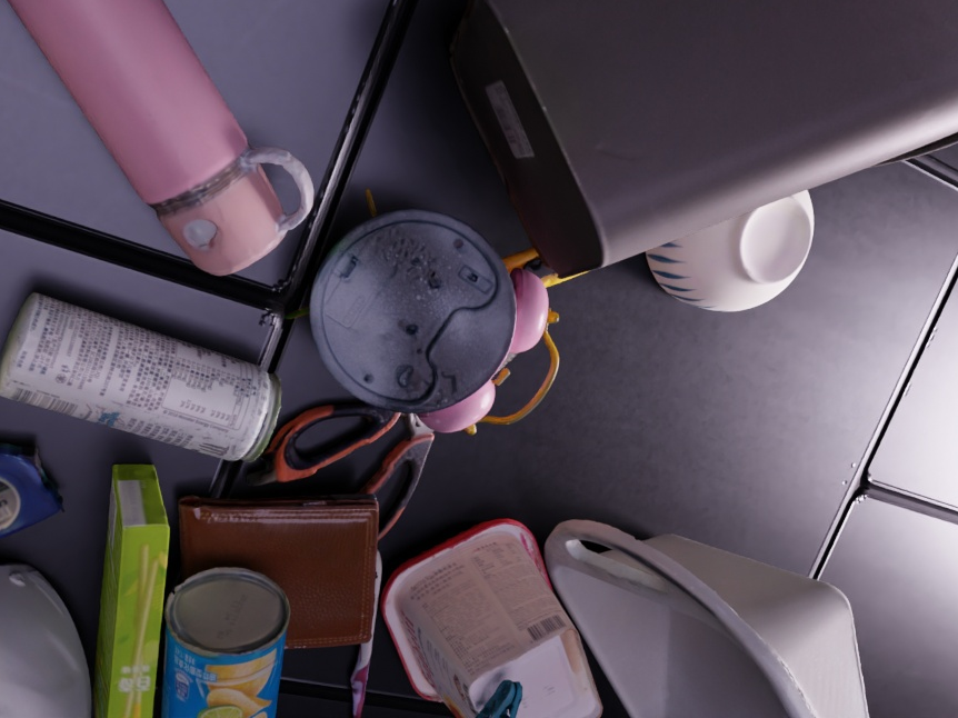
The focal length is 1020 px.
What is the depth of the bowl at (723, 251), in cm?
68.2
